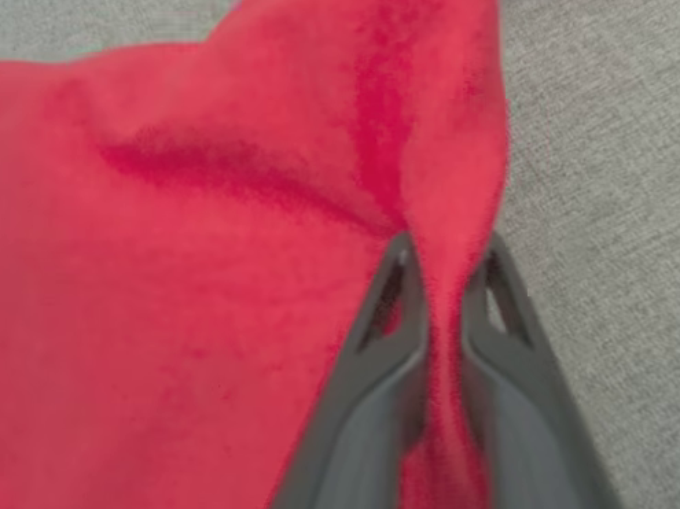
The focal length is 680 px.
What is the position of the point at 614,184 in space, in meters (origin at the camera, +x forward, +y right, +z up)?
(0.169, 0.071, 0.018)

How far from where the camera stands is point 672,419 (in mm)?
145

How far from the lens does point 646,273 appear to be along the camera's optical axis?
0.522ft

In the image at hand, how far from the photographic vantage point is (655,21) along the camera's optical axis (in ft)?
0.61

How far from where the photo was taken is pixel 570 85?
0.599 feet

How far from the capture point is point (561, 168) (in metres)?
0.17

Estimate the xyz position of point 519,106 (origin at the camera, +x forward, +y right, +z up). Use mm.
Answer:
(184, 51, 42)

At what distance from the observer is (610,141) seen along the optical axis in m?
0.17

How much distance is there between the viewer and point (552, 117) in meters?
0.18

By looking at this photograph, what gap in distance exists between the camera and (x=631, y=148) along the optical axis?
0.562 ft

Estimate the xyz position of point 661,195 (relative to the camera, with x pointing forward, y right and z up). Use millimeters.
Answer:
(165, 82, 15)

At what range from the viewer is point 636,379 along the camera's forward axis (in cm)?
15.0
